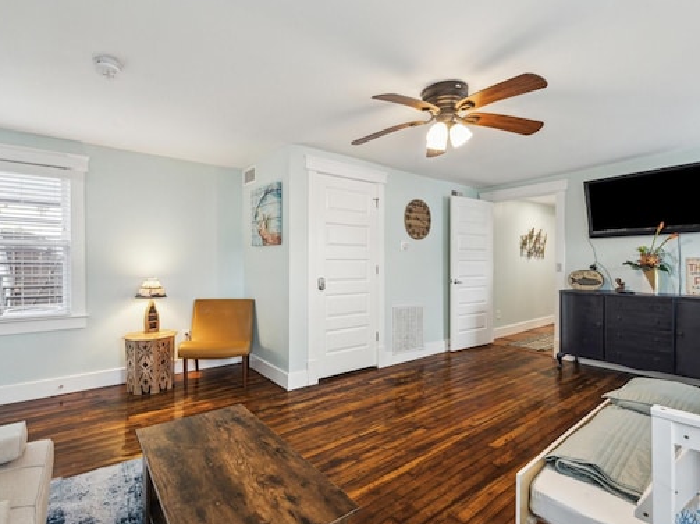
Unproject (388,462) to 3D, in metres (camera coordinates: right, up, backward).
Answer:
(0.23, -1.23, -2.20)

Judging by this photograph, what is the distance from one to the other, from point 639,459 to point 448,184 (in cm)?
391

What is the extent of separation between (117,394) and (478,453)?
3.05 meters

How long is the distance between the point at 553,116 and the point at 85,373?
15.1ft

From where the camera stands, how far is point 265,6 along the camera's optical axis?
1.53 meters

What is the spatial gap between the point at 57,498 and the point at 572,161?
17.0 feet

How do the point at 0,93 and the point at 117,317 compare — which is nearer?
the point at 0,93

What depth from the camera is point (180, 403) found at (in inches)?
116

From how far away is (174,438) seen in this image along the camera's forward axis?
160 centimetres

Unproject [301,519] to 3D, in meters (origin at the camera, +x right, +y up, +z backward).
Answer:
(-0.16, -0.82, -1.13)

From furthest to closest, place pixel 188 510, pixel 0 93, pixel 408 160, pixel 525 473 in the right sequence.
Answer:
pixel 408 160, pixel 0 93, pixel 525 473, pixel 188 510

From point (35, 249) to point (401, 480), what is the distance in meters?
3.50

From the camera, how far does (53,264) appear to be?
3058 mm

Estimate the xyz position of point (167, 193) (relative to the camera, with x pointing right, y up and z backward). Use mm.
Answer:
(-1960, 731, -3650)

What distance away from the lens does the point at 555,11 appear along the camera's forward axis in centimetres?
163

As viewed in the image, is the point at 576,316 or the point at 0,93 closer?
the point at 0,93

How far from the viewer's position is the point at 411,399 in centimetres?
320

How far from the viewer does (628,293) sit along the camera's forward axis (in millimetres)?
3881

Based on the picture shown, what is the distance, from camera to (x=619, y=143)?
3544 millimetres

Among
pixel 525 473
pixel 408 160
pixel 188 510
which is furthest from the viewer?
pixel 408 160

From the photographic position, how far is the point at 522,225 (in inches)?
248

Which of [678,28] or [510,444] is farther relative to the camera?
[510,444]

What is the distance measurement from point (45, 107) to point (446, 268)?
4.50m
